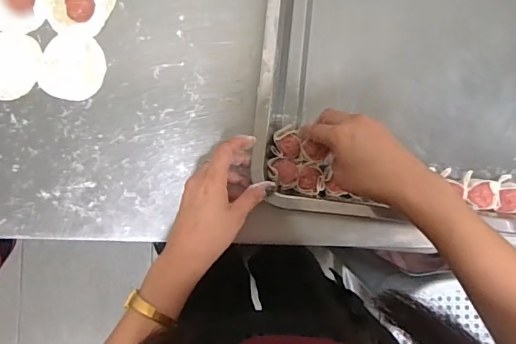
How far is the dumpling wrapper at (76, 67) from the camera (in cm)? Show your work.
Opposite edges: (39, 68), (106, 68)
True size ≈ 8.2 cm
Size in the image = 106 - 39 = 67 px
Focal length ≈ 440 px
Distance from the camera = focal length × true size / size in the image = 440 × 8.2 / 67 = 53.9 cm
